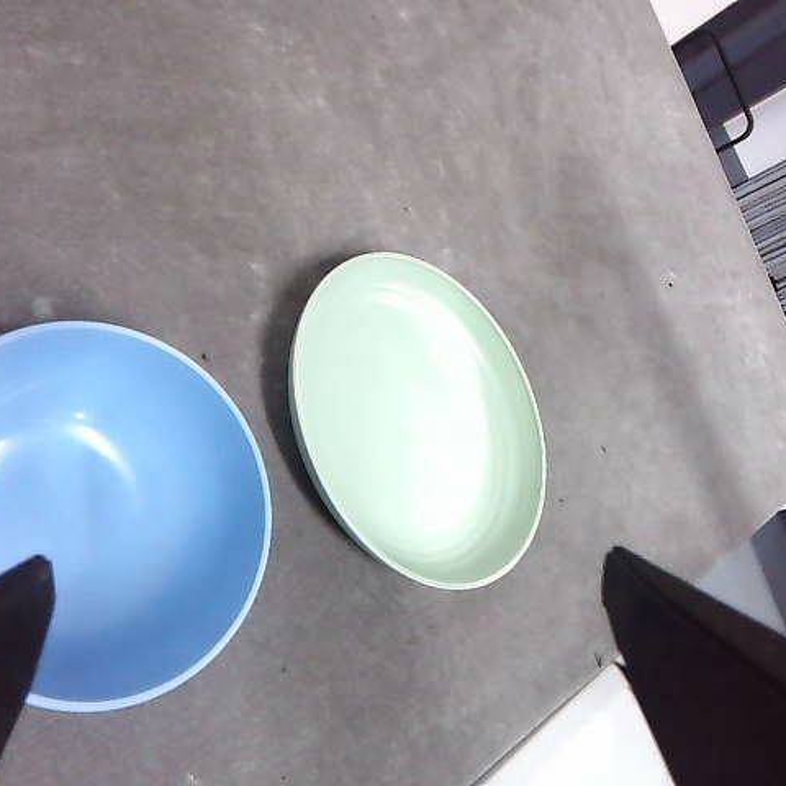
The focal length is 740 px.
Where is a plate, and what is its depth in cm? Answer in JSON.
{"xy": [418, 418], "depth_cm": 45.2}
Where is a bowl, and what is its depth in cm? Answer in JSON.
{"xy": [77, 513], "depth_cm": 30.4}
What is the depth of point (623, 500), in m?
0.576
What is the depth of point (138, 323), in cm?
35.8
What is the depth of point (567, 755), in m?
0.446
